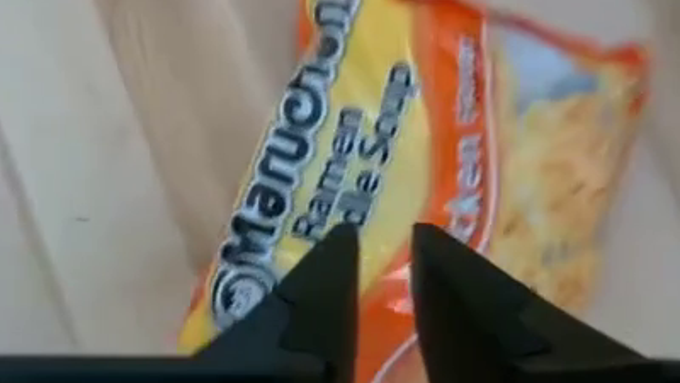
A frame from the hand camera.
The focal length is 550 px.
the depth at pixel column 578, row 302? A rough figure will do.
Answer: 139 mm
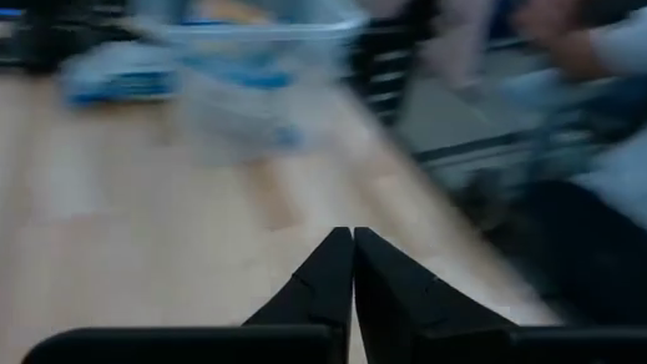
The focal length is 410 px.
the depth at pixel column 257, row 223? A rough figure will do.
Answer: 366 mm
